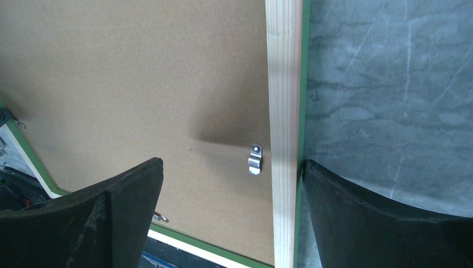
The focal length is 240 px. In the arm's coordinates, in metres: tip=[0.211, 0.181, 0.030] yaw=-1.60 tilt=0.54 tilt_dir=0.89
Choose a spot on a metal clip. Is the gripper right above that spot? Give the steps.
Metal clip: pixel (255, 159)
Going straight down, the gripper lands at: (241, 151)
Error right in the picture ≈ 0.010 m
Error up in the picture ≈ -0.003 m
Picture right, in the arm's axes = (cos(yaw), sin(yaw)) = (cos(-1.60), sin(-1.60)) = (-0.029, -1.000)
Picture up, in the arm's axes = (-sin(yaw), cos(yaw)) = (1.000, -0.029)
Move = error right · picture right + error up · picture up = 0.010 · (-0.029, -1.000) + (-0.003) · (1.000, -0.029) = (-0.003, -0.010) m
Target = tip + move = (0.211, 0.181) + (-0.003, -0.010) = (0.208, 0.171) m
Distance to move = √((-0.003)² + (-0.010)²) = 0.010 m
Lined up (within 0.02 m)? 0.010 < 0.02, so yes
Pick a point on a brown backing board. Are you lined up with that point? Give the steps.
Brown backing board: pixel (133, 82)
Going straight down, the gripper lands at: (241, 151)
Error right in the picture ≈ -0.082 m
Error up in the picture ≈ 0.036 m
Picture right, in the arm's axes = (cos(yaw), sin(yaw)) = (cos(-1.60), sin(-1.60)) = (-0.029, -1.000)
Picture up, in the arm's axes = (-sin(yaw), cos(yaw)) = (1.000, -0.029)
Move = error right · picture right + error up · picture up = -0.082 · (-0.029, -1.000) + 0.036 · (1.000, -0.029) = (0.038, 0.081) m
Target = tip + move = (0.211, 0.181) + (0.038, 0.081) = (0.249, 0.262) m
Distance to move = √(0.038² + 0.081²) = 0.089 m
Lined up (within 0.02 m)? 0.089 ≥ 0.02, so no
